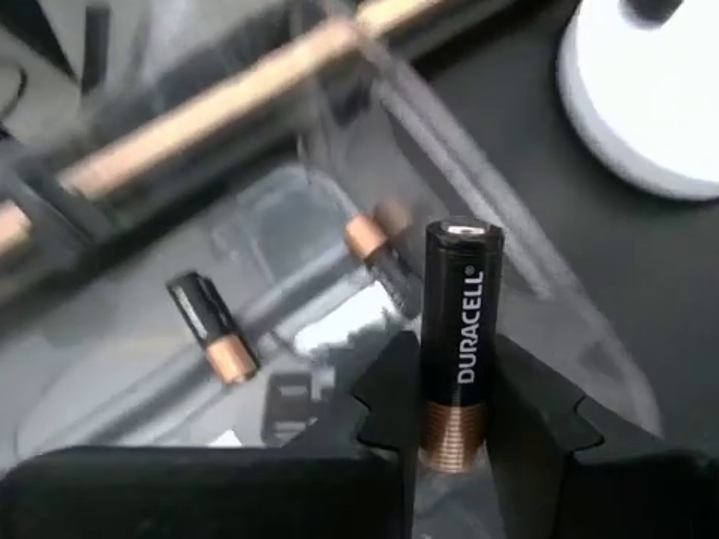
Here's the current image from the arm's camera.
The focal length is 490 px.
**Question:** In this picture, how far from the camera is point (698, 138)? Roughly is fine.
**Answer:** 21 centimetres

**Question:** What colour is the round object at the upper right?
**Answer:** White

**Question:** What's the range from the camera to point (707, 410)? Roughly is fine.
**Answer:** 22 centimetres

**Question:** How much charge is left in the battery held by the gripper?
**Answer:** I can't tell from the photo.

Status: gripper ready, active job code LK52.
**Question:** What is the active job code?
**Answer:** LK52

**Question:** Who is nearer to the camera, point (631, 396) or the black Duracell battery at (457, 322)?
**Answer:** The black Duracell battery at (457, 322)

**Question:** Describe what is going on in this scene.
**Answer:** A dark gripper is holding a black and copper Duracell battery upright between its fingers. Below it is a clear plastic container with more batteries of the same colours in it. A round white object sits on a dark surface at the upper right.

